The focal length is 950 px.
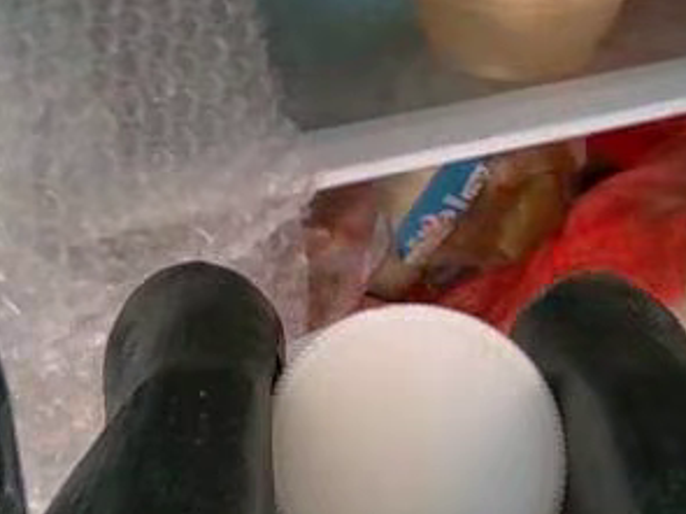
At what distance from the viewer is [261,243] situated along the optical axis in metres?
0.309

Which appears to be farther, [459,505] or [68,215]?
[68,215]

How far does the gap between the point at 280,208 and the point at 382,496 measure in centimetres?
23.6

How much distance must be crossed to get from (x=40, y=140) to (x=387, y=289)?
35.4 cm

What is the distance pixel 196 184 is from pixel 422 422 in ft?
0.665

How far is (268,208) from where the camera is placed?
0.308 m

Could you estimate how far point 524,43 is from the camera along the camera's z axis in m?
0.434

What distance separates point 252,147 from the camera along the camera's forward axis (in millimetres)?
297

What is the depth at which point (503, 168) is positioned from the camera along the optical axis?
1.847 ft

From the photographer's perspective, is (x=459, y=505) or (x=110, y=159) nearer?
(x=459, y=505)

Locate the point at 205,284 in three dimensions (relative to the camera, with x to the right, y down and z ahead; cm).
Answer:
(-1.4, 0.3, 9.8)

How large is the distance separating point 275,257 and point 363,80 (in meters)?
0.171

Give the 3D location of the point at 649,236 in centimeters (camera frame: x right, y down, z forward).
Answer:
(17.7, -1.2, 54.3)

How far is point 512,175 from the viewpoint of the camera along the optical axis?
0.565 metres

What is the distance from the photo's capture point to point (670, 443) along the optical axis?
0.070m

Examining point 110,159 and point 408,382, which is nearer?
point 408,382

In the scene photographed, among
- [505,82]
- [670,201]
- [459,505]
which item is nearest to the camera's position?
[459,505]

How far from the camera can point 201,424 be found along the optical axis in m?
0.073

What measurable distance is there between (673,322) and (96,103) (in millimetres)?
183

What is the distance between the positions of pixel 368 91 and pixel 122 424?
0.390 m

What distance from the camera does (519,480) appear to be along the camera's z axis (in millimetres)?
83

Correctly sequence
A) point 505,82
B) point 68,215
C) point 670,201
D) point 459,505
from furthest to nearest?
point 670,201 > point 505,82 > point 68,215 > point 459,505

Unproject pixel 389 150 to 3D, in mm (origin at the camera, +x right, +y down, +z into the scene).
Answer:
(20, -47, 414)
